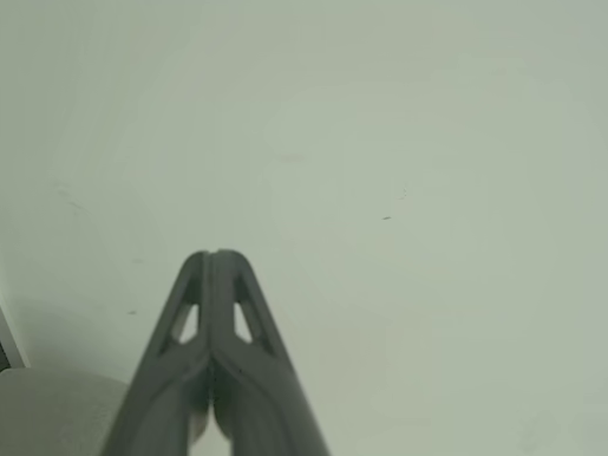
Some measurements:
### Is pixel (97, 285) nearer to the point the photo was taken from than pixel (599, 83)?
Nope

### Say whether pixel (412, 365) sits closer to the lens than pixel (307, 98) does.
Nope

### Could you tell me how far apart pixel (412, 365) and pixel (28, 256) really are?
Around 51.4 centimeters

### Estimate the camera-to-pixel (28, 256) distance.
Around 69.1 centimeters

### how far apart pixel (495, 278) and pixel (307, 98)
Around 29.3 centimeters

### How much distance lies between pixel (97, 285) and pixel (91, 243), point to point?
Around 6.6 centimeters

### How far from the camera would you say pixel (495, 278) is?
Around 68.2 centimeters

